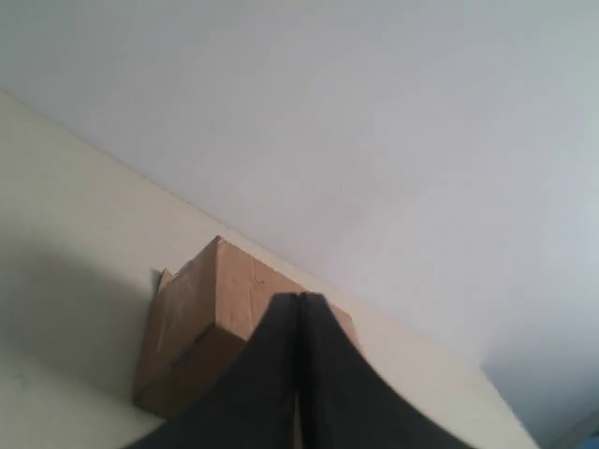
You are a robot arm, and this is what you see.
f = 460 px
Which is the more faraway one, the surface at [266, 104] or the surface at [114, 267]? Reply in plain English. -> Looks like the surface at [266, 104].
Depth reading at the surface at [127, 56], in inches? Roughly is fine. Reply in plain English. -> It's roughly 24 inches from the lens.
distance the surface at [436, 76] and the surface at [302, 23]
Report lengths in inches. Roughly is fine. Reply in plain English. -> Somewhere around 8 inches.
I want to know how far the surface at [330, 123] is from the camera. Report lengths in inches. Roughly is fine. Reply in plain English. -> Around 27 inches.
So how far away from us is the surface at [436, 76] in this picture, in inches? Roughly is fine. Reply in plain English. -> Its depth is about 27 inches.
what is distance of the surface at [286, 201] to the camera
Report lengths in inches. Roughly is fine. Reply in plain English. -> Around 30 inches.
